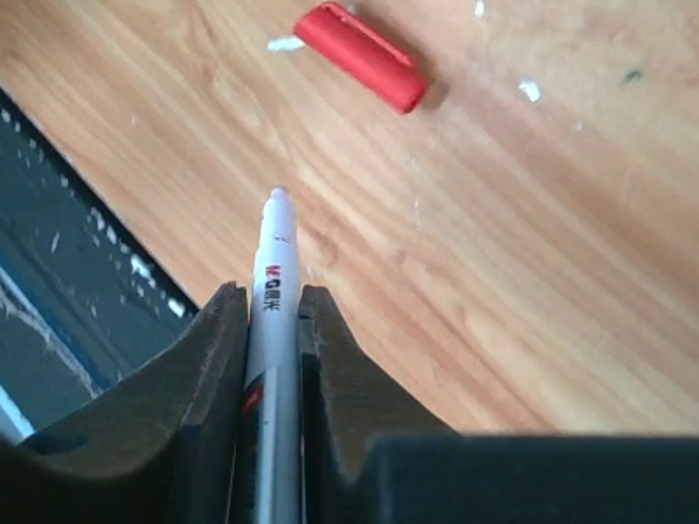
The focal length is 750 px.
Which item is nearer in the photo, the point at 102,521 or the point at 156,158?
the point at 102,521

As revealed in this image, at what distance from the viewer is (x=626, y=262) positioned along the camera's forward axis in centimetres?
19.7

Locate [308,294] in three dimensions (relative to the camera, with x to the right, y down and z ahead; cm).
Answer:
(-0.8, 0.6, 13.8)

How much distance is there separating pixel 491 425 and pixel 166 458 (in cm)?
17.3

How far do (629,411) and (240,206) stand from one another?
137 mm

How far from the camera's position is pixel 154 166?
276 millimetres

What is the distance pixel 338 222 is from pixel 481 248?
4.8 centimetres

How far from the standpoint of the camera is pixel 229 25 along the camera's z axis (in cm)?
24.4

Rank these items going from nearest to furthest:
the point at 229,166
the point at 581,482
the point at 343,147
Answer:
the point at 581,482 → the point at 343,147 → the point at 229,166

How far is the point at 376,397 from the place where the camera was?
0.302 ft

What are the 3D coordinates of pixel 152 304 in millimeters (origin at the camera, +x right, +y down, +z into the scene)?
(-77, 17, 293)

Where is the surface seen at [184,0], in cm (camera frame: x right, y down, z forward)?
(-5.7, -9.1, 25.2)

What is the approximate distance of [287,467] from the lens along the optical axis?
0.353 feet

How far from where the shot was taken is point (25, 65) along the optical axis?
11.90 inches

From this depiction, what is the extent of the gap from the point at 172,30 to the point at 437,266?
12.5 cm

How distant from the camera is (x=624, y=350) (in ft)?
0.665

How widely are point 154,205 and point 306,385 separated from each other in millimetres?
192

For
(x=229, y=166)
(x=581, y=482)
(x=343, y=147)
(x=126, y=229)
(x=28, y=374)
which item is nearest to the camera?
(x=581, y=482)

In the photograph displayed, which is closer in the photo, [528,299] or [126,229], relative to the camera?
[528,299]

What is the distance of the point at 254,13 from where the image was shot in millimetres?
238

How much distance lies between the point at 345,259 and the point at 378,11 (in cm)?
7.7

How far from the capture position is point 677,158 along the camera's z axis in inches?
7.30
